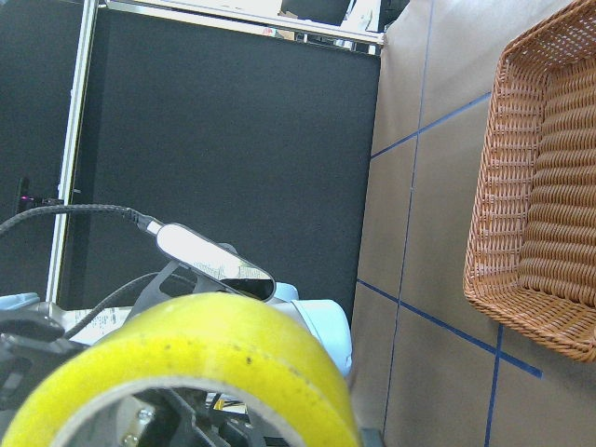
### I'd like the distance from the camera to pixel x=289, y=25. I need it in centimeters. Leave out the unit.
136.3

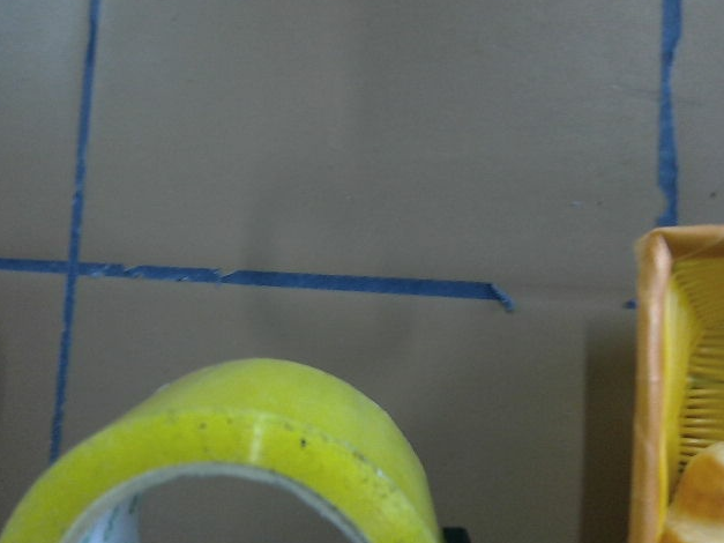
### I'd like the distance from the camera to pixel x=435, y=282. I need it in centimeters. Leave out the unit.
32.0

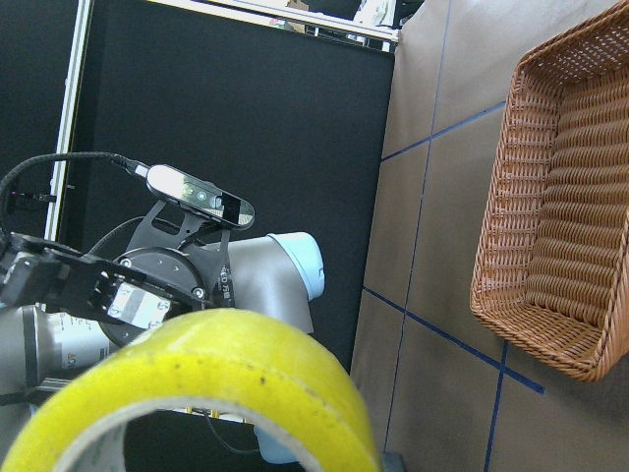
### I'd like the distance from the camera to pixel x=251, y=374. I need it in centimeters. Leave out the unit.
10.4

